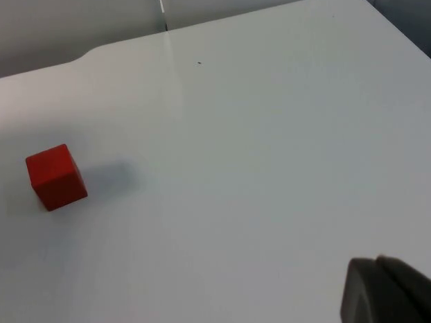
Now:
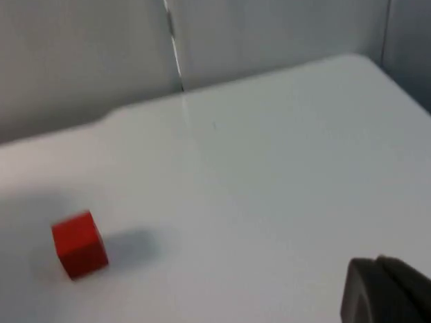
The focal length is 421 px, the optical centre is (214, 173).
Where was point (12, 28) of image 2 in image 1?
out of view
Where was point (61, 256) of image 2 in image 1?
[35, 186]
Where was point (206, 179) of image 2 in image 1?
[187, 117]
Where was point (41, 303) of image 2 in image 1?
[16, 232]
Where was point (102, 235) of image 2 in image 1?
[80, 167]
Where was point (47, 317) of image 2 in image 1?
[22, 246]
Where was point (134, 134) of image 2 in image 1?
[113, 69]
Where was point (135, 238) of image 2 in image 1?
[113, 173]
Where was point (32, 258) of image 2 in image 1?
[7, 189]
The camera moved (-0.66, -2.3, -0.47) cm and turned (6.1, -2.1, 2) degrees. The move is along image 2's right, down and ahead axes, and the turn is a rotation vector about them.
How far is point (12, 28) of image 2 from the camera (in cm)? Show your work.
Same point in image 1: out of view, so can't triangulate
Estimated depth ≈ 68.6 cm
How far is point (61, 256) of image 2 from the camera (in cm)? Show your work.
Same point in image 1: (35, 186)
Lens distortion: small
Without the rotation = (35, 186) rotated by (-6.1, 2.1, -2) degrees = (53, 237)
Shift in y = 237 - 256 = -19 px
Pixels from centre = 237 - 173 = 64 px
Depth = (focal length · move down - pixels from centre · move ahead) / shift = (421 · (-2.3) - 64 · (-0.47)) / (-19) = (-968.3 - (-30.08)) / (-19) = -938.22 / (-19) = 49.4 cm
